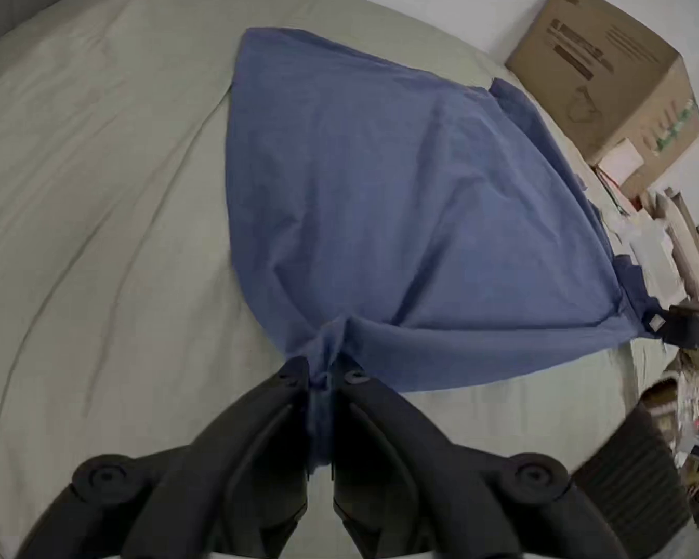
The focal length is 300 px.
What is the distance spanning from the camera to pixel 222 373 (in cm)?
13.3

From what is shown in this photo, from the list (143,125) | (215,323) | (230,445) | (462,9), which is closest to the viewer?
(230,445)

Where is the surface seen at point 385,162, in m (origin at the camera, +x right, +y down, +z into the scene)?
(0.033, -0.099, 0.238)

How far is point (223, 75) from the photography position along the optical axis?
22.7cm

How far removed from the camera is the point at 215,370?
0.133 meters

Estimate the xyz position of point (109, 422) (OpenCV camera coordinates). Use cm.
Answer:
(-11.0, 7.4, 10.0)

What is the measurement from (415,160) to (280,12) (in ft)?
1.354

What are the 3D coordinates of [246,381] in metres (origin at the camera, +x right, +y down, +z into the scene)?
(-0.049, 0.052, 0.136)

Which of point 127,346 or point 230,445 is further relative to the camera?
point 127,346

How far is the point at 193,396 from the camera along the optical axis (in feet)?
0.405

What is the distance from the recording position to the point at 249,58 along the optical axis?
250mm

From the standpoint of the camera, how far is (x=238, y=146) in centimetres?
19.6

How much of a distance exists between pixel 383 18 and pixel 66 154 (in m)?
0.787

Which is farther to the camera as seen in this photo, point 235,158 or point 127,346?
point 235,158

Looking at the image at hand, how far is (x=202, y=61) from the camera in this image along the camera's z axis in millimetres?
229

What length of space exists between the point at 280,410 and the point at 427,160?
0.824ft

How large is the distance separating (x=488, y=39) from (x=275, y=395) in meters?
1.329

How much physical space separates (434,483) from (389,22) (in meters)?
0.856

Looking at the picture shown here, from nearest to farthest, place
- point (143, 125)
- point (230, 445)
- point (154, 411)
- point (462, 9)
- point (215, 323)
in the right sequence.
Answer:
1. point (230, 445)
2. point (154, 411)
3. point (215, 323)
4. point (143, 125)
5. point (462, 9)

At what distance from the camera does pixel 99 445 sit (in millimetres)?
92

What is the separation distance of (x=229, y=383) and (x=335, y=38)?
19.33 inches

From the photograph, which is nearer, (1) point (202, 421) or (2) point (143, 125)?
(1) point (202, 421)

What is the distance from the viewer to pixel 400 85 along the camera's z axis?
29.9cm
